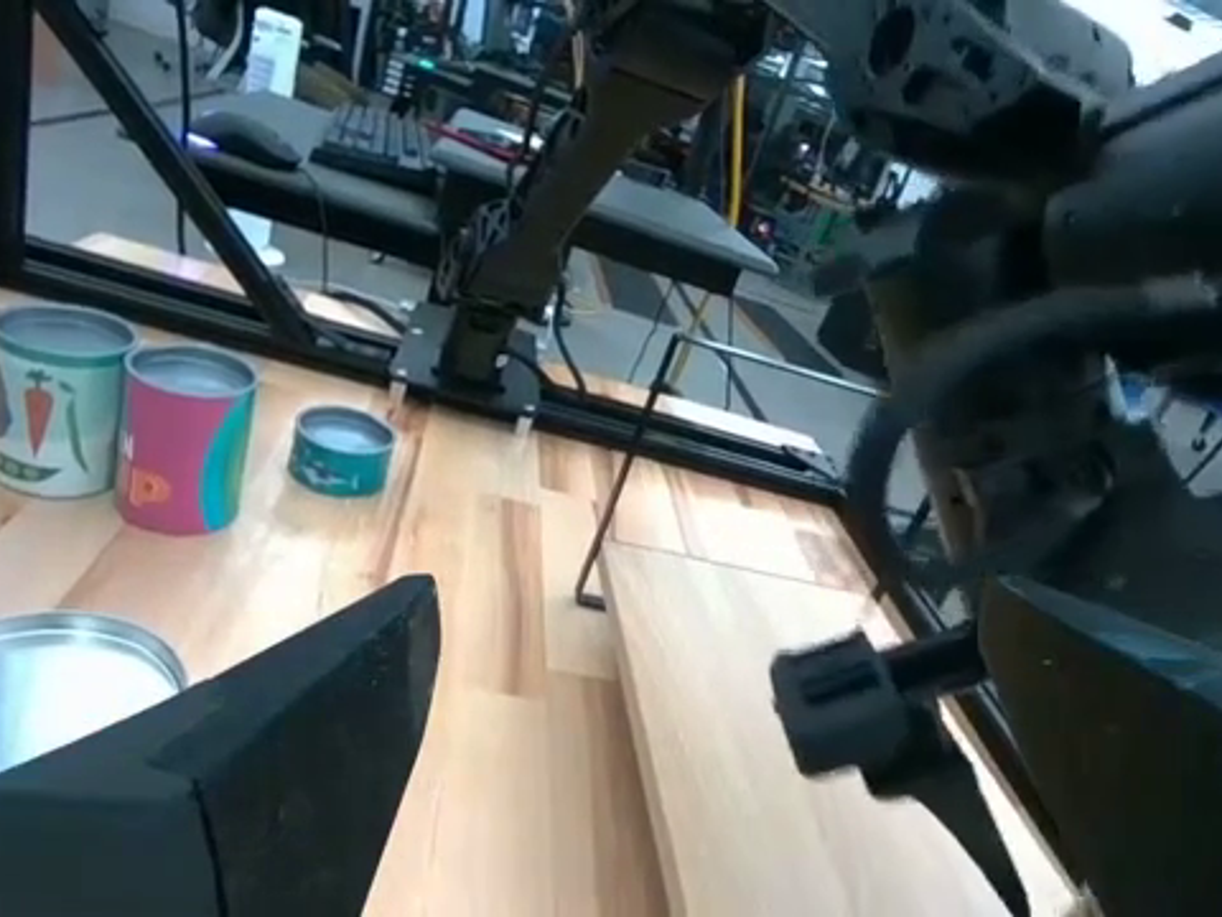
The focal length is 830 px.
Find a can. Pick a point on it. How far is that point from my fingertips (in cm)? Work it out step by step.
Where the fingertips would meet: pixel (726, 606), depth ≈ 10.9 cm
Can: pixel (59, 345), depth ≈ 41.2 cm
Ahead = object depth - fingertip depth = 41.2 - 10.9 = 30.3 cm
Right of the fingertips ≈ -30.5 cm
Down from the fingertips ≈ -7.9 cm
Distance = sqrt(ahead^2 + right^2 + down^2) = sqrt(30.3^2 + (-30.5)^2 + (-7.9)^2) = 43.7 cm
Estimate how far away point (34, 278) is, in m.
0.626
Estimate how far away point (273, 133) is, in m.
0.962
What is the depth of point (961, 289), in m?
0.219
